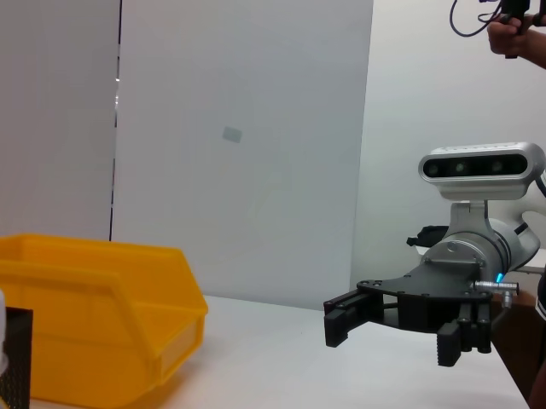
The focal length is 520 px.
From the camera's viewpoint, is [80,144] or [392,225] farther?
[392,225]

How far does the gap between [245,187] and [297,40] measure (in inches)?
9.62

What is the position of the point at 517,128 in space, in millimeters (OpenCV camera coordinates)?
(1267, -400, 2661)

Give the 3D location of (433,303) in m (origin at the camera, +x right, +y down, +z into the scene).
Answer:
(0.121, 0.071, 0.381)

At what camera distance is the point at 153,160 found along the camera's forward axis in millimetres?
868

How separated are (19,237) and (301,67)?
47.4 centimetres

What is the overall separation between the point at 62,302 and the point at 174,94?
49.5 centimetres

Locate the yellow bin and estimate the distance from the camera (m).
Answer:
(93, 316), 0.428 m

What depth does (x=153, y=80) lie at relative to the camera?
0.85 meters

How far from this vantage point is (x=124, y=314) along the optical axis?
419mm

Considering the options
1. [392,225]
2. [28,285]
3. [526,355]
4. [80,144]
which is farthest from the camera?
[392,225]

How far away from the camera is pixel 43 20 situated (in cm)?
67.9

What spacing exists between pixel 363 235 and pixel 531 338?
3.069 ft

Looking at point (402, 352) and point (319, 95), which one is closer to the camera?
point (402, 352)

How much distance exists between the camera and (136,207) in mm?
881

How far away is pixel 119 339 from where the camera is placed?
0.43m

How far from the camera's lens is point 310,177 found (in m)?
0.82

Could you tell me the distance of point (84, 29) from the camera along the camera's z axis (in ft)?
2.52
